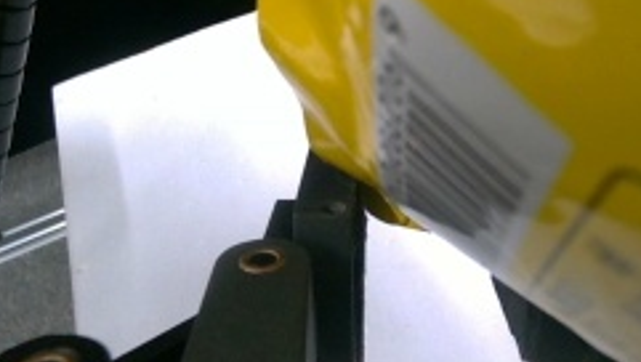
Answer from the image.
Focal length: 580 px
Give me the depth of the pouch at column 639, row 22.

~38 mm

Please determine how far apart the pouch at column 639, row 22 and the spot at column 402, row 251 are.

~214 mm

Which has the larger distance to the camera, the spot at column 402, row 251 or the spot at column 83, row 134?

the spot at column 83, row 134

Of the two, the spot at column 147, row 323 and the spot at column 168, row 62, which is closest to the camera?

the spot at column 147, row 323

